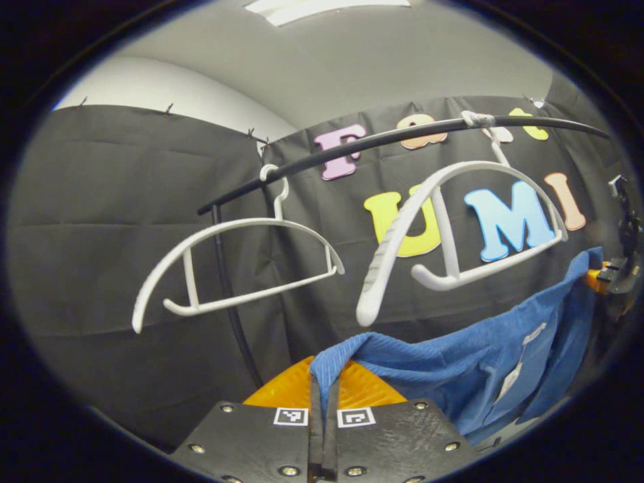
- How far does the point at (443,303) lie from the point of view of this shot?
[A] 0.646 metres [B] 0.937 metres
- A
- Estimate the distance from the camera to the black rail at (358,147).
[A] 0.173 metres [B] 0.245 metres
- B
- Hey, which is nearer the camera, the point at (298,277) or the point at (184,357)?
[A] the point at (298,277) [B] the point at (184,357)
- B
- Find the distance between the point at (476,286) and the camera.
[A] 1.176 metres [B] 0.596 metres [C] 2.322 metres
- B
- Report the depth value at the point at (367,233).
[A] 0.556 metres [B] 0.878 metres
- B
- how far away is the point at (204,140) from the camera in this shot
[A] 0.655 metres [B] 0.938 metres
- B
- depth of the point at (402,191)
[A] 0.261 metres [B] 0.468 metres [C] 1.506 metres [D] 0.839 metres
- D
